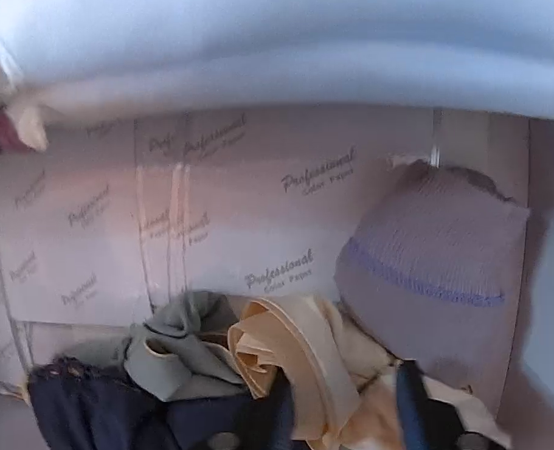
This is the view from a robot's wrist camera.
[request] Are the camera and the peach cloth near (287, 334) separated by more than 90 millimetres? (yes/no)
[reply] yes
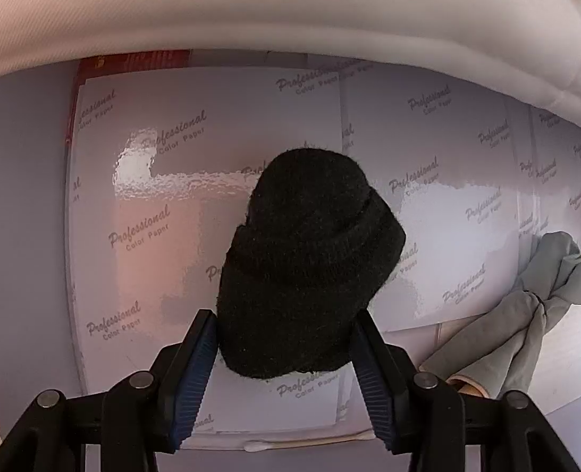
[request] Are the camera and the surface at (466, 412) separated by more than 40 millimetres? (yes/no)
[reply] yes
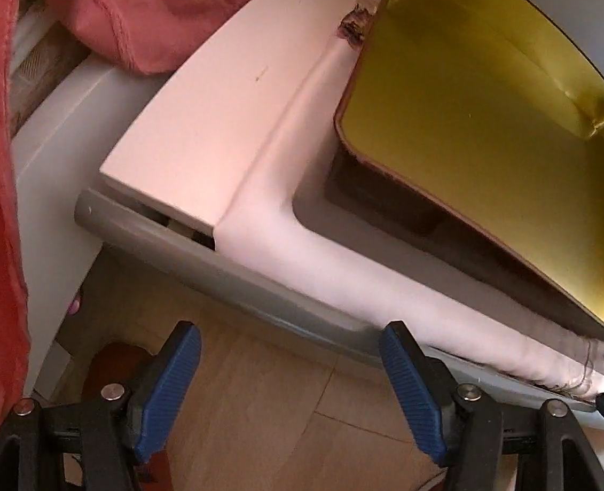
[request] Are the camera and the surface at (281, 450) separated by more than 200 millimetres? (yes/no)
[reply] yes
